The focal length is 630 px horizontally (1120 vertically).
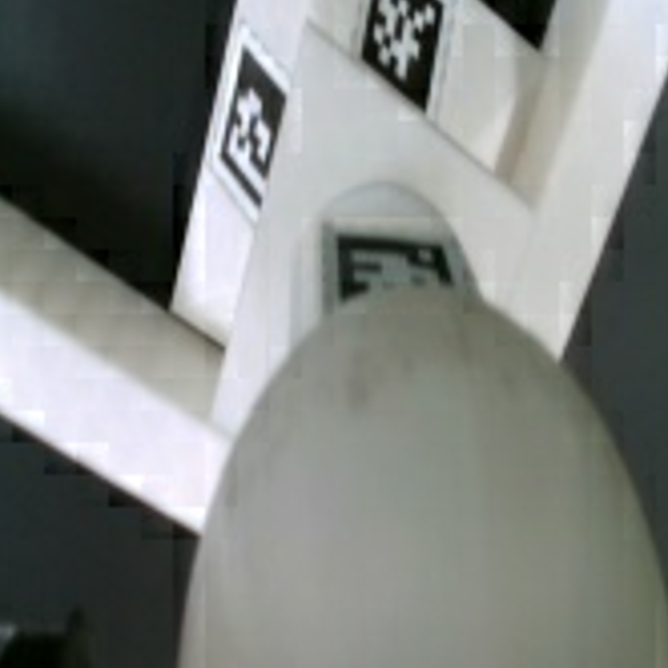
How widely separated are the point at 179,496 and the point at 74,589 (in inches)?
2.70

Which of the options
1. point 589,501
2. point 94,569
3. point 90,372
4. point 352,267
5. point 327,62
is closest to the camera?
point 589,501

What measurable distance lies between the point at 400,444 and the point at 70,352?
133 mm

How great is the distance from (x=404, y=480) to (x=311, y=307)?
43 mm

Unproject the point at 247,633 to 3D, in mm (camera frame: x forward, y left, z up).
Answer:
(63, 9, -17)

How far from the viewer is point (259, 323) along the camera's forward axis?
13.9 cm

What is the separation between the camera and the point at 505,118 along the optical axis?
0.18 m

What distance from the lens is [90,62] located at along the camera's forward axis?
186mm

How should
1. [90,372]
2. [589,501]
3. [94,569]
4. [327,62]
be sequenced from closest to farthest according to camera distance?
[589,501] < [327,62] < [90,372] < [94,569]

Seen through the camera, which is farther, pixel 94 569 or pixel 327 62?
pixel 94 569

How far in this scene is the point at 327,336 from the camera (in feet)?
0.23

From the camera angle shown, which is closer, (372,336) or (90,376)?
(372,336)

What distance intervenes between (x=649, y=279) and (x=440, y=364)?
0.18 meters

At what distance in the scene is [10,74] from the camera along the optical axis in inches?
7.28

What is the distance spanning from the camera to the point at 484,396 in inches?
2.52

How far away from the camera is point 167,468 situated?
0.18 m

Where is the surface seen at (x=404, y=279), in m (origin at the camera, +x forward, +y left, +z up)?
(0.107, -0.012, 0.005)

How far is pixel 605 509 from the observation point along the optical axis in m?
0.07

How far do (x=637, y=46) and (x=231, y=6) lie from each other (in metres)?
0.11

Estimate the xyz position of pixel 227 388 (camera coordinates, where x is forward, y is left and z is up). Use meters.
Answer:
(0.143, 0.024, -0.007)

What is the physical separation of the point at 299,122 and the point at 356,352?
6.8cm

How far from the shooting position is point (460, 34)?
0.18 metres

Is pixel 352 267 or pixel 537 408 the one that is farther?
pixel 352 267
